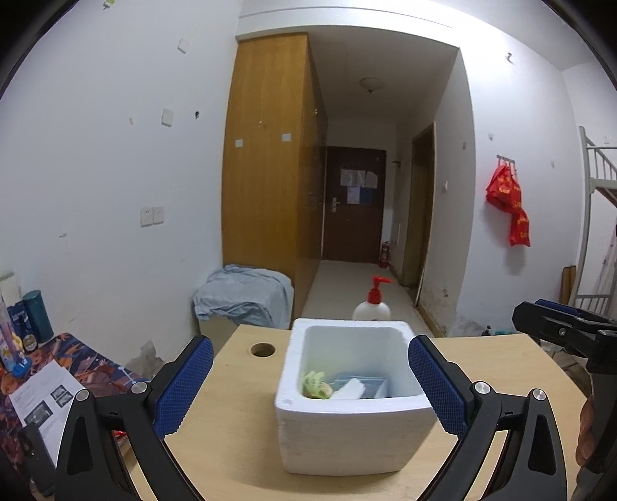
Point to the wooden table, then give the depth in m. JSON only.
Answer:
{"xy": [231, 435], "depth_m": 0.292}

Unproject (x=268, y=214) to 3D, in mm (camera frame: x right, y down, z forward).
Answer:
(-300, -389, 1670)

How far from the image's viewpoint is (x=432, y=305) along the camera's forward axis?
80.62 inches

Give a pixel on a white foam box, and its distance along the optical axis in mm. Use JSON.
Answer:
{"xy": [346, 443], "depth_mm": 201}

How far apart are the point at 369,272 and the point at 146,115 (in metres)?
3.567

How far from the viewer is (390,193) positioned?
385.3 centimetres

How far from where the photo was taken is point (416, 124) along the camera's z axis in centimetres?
243.4

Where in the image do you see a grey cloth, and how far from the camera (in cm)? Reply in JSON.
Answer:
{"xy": [243, 296], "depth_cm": 139.4}

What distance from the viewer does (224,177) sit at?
5.341ft

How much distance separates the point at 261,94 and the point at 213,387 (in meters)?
1.853

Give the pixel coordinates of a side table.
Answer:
[77,358]

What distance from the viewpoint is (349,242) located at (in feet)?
13.739

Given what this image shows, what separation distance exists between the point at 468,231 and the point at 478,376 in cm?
140.8

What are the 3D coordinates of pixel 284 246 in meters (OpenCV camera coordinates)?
(-0.188, -0.162, 1.720)

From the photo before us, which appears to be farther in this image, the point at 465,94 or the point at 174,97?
the point at 465,94

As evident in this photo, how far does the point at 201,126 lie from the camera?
1217 millimetres

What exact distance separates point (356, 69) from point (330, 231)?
2765mm

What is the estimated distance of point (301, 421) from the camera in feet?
0.626

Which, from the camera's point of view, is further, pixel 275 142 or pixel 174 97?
pixel 275 142

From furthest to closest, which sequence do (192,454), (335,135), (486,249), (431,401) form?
(335,135)
(486,249)
(192,454)
(431,401)

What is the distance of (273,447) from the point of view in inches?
11.03
